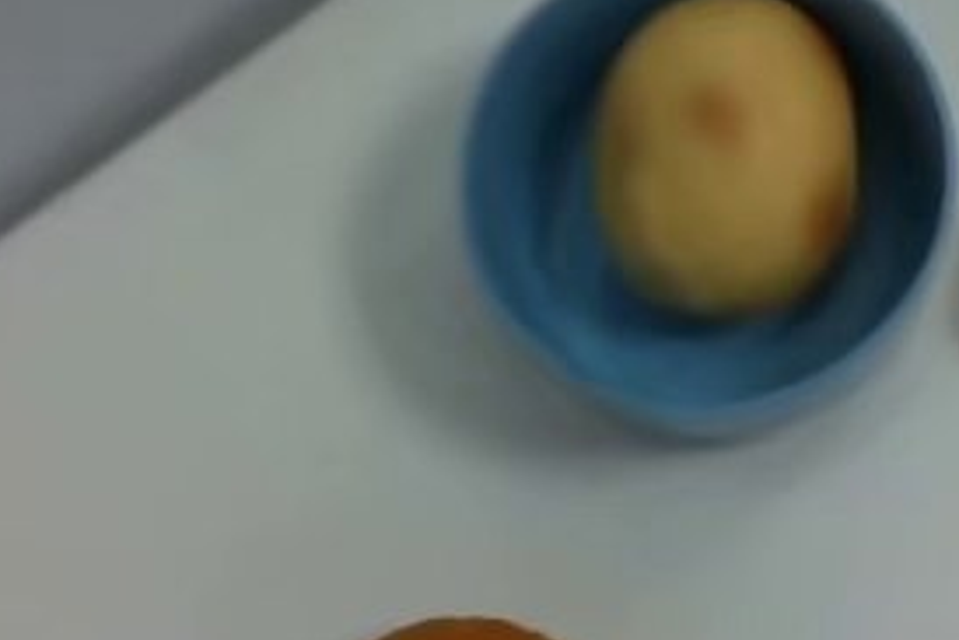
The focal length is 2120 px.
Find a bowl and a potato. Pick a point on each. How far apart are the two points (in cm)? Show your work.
Bowl: at (537, 278), depth ≈ 50.2 cm
Potato: at (726, 148), depth ≈ 45.4 cm
Difference in the image plane ≈ 5.2 cm
Depth difference = 50.2 - 45.4 = 4.8 cm
Distance = sqrt(difference in the image plane^2 + depth difference^2) = sqrt(5.2^2 + 4.8^2) = 7.1 cm
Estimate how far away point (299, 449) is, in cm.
51.5
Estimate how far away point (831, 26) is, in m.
0.483
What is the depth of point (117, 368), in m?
0.527
